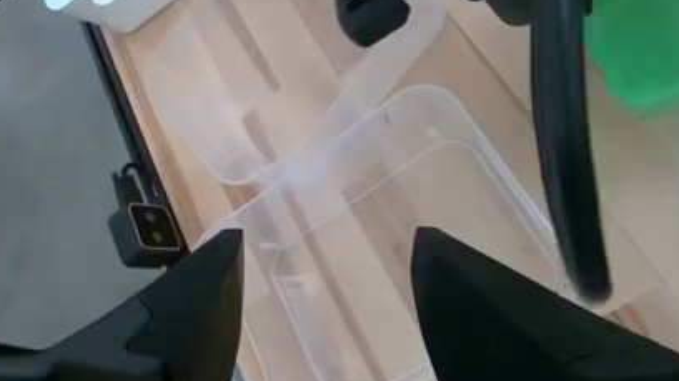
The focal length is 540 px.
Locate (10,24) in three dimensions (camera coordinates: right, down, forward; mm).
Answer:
(-1376, -695, 2101)

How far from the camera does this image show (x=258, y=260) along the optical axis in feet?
1.385

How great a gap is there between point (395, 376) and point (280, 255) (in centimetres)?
11.9

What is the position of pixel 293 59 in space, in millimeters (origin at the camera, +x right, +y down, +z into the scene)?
(-38, -107, 438)

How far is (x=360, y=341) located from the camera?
37.8cm

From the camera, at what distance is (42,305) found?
172.7cm

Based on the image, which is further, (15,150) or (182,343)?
(15,150)

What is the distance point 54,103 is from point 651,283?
2.014 m

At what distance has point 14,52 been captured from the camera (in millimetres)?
2054

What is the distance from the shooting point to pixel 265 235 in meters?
0.423

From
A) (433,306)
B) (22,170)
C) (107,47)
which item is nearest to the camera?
(433,306)

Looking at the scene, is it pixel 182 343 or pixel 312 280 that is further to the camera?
pixel 312 280

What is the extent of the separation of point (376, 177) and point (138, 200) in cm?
20.3

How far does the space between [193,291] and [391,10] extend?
0.206 m

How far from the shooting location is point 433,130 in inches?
14.90

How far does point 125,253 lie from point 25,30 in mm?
2089

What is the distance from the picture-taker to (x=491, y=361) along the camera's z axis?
7.8 cm

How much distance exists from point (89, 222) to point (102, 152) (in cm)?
23.3

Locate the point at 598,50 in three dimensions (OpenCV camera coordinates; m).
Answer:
(0.155, -0.085, 0.340)

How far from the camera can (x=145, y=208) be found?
432 mm

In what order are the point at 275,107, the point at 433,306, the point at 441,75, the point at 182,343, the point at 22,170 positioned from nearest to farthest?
the point at 182,343
the point at 433,306
the point at 441,75
the point at 275,107
the point at 22,170

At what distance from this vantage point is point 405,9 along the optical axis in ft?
0.832

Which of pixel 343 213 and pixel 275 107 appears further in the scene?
pixel 275 107
